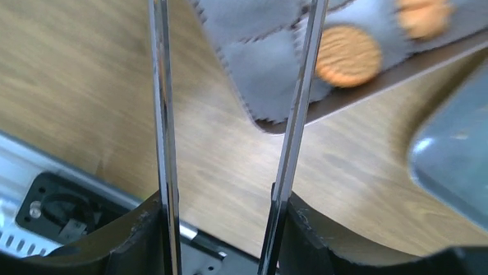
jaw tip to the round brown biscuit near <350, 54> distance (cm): 14.2
